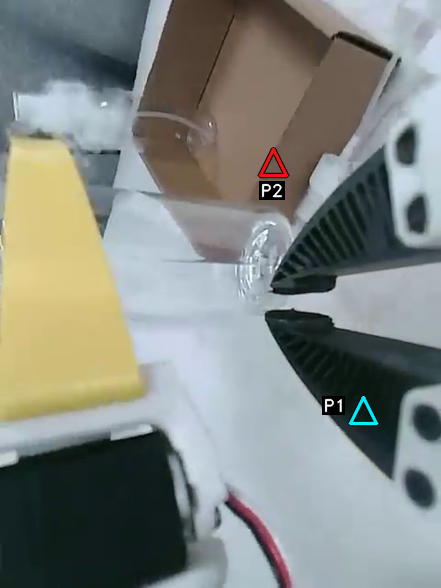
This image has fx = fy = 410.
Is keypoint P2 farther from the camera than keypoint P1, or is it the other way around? keypoint P2
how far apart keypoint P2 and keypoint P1 171 millimetres
